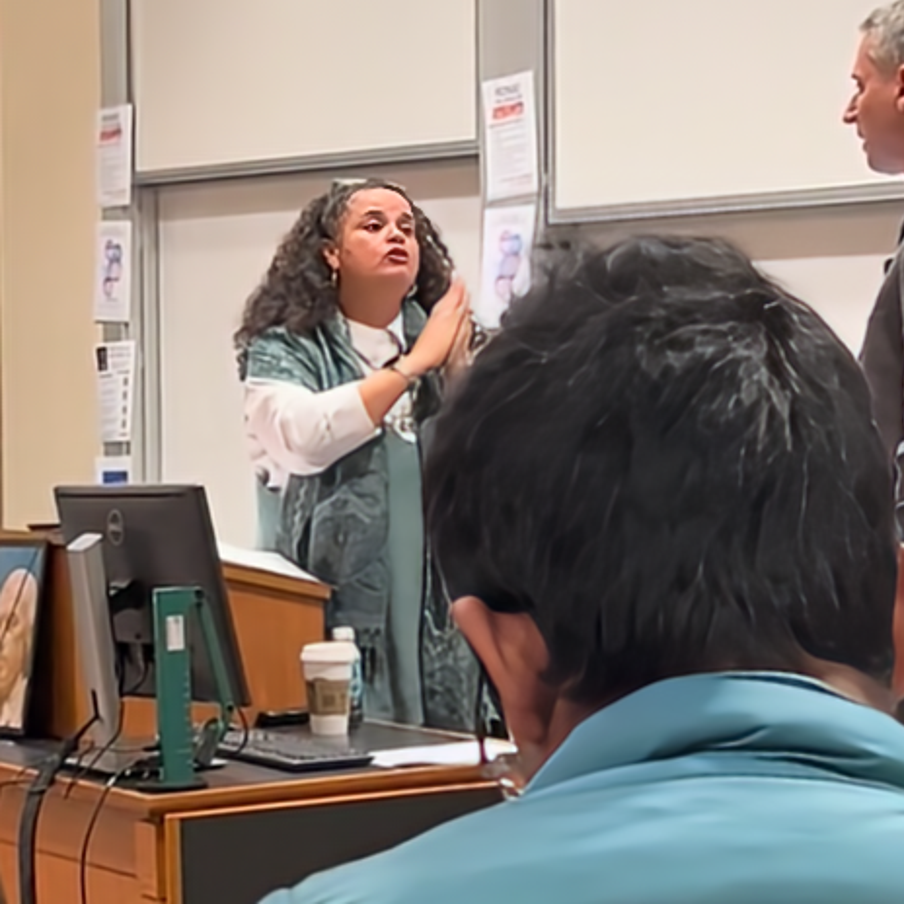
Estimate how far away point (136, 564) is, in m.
4.847
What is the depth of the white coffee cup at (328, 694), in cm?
516.6
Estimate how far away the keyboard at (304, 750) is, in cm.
482.9
